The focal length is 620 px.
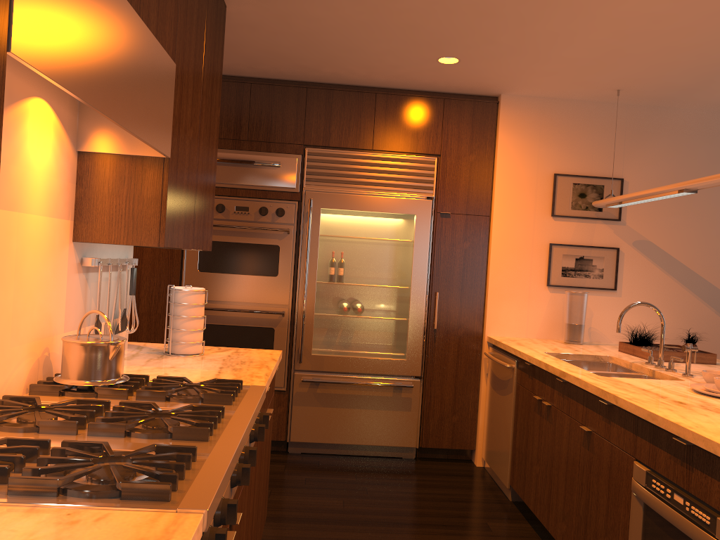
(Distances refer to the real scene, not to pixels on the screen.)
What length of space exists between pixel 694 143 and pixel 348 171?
2447mm

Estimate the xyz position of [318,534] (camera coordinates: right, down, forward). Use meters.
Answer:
(-0.21, 1.32, 3.11)

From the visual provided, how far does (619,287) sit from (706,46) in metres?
1.73

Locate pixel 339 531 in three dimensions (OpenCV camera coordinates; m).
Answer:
(-0.10, 1.32, 3.15)

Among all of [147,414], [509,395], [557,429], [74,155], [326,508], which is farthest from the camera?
[509,395]

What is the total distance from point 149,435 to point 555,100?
375cm

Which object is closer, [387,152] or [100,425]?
[100,425]

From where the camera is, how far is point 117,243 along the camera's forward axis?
2.11 metres

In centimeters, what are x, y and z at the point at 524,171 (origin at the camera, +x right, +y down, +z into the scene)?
(114, -68, 433)

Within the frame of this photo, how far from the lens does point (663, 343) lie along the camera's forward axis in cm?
326

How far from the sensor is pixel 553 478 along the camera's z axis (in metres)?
3.05

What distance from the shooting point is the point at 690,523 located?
1.89 meters

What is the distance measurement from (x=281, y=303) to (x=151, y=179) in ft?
7.32

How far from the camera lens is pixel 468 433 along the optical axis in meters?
4.37

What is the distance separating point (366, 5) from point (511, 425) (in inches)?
97.3

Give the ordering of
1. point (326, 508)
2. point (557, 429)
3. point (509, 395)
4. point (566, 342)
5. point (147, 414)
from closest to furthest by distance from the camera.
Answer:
point (147, 414)
point (557, 429)
point (326, 508)
point (509, 395)
point (566, 342)

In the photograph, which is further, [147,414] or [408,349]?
[408,349]

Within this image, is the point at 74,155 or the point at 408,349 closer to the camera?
the point at 74,155

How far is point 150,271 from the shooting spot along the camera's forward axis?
13.9ft

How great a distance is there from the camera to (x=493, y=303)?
433cm

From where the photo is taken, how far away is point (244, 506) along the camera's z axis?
77.7 inches

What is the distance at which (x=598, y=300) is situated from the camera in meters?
4.37

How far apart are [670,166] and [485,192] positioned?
1.32 meters
